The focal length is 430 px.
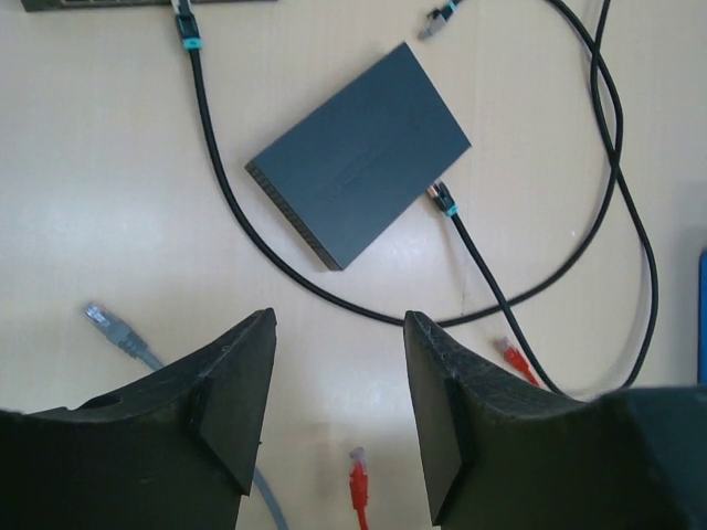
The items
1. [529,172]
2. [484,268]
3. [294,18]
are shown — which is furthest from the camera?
[529,172]

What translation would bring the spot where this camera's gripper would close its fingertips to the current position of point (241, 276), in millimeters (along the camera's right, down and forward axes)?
(-76, -12, 156)

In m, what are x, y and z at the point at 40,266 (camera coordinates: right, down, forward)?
(-0.189, -0.003, 0.255)

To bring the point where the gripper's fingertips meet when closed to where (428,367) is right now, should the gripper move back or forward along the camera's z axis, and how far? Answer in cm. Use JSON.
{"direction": "back", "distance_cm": 5.2}

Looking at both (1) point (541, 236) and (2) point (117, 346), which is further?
(1) point (541, 236)

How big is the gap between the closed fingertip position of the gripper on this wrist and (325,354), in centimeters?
19.0

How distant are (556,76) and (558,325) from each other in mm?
255

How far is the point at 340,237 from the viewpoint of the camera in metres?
0.31

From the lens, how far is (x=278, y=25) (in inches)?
12.49

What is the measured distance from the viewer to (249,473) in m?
0.11

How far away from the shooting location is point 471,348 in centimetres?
39.3

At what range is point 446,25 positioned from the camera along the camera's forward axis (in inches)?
15.05

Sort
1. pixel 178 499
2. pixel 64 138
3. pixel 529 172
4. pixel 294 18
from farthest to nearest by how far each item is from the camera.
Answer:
pixel 529 172 → pixel 294 18 → pixel 64 138 → pixel 178 499

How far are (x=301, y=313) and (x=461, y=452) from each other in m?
0.26

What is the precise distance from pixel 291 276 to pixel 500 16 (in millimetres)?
323

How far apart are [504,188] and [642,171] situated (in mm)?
216

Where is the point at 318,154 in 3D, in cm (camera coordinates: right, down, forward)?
(-2.7, -8.2, 30.3)

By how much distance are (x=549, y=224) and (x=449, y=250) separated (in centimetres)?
12.8

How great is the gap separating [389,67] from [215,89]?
0.13 meters

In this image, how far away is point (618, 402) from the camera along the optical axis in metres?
0.03

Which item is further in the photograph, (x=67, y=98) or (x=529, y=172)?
(x=529, y=172)

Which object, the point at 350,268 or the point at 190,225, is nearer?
the point at 190,225

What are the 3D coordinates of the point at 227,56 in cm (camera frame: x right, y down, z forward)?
(-9.1, -15.1, 30.2)

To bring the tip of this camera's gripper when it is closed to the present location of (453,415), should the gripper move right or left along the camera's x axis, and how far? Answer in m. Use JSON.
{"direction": "right", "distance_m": 0.022}

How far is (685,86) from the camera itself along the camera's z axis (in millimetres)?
536

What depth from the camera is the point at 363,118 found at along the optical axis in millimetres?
318

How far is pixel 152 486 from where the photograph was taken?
0.207 feet
